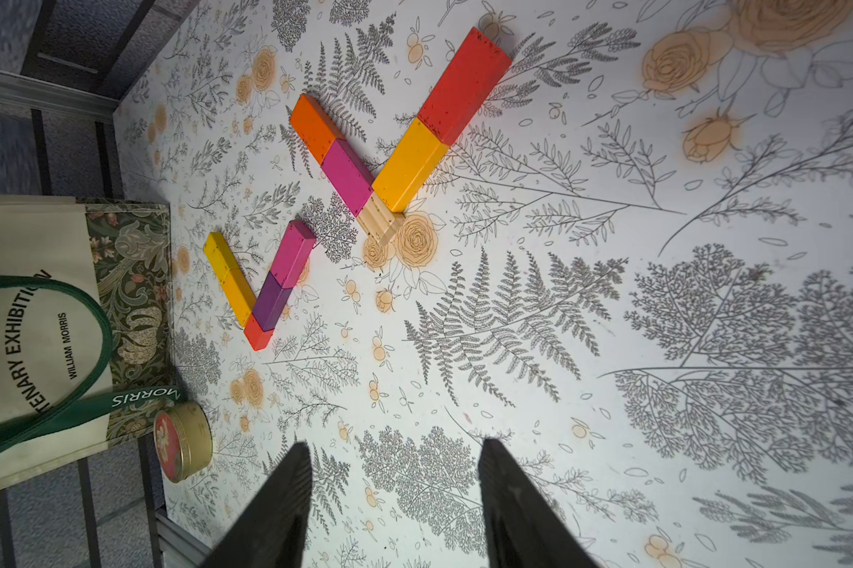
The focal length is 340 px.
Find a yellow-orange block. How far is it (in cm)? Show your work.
Pixel: (409, 169)
Edges: (383, 202), (432, 133)
Size in pixels = √((432 − 383)² + (202 − 133)²) = 85 px
True size ≈ 5.9 cm
Distance = focal length × true size ÷ size in pixels = 340 × 5.9 ÷ 85 = 23.6 cm
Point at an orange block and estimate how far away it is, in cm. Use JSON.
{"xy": [314, 127], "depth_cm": 30.4}
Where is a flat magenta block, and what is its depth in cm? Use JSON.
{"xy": [348, 177], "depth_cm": 28.5}
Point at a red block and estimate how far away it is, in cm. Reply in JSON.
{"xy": [464, 90], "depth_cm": 22.3}
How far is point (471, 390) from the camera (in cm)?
24.9
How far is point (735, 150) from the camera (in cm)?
16.1
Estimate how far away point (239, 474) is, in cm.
45.6
